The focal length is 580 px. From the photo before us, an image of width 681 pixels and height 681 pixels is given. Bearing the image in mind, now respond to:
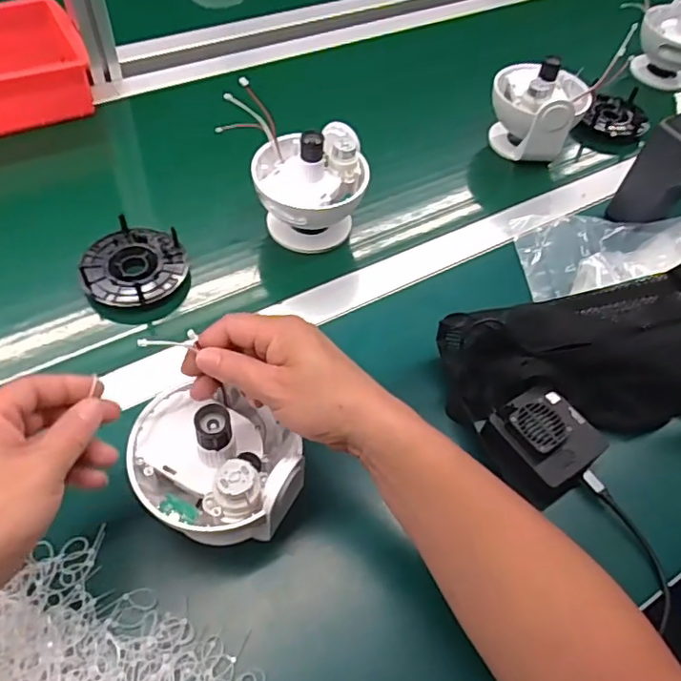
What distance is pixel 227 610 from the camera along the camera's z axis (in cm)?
41.4

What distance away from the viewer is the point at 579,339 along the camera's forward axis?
500mm

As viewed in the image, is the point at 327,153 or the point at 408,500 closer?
the point at 408,500

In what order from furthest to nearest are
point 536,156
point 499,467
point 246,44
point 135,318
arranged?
1. point 246,44
2. point 536,156
3. point 135,318
4. point 499,467

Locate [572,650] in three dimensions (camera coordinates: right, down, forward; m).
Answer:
(0.130, 0.173, 0.324)

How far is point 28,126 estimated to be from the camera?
2.232 ft

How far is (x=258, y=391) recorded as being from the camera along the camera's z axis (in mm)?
371

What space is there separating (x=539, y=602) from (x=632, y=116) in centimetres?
65.9

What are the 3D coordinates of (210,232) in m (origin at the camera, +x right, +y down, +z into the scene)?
(-0.219, -0.182, 0.974)

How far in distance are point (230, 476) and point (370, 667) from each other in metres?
0.173

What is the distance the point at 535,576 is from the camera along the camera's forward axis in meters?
0.340

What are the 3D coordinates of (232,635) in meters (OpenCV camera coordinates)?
(-0.075, 0.206, 0.404)

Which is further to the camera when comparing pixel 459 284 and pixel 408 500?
pixel 459 284

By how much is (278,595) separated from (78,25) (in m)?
0.687

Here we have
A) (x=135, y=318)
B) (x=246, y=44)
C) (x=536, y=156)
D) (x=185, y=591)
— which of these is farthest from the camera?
(x=246, y=44)

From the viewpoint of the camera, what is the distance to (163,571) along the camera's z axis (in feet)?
1.410

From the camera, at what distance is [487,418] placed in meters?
0.482

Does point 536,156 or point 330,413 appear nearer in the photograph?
point 330,413

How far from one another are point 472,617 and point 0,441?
297 mm

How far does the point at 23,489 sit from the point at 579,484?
40.1 centimetres

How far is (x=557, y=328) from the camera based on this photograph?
51.4cm

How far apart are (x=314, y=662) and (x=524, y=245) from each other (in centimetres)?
45.8

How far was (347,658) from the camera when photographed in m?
0.408
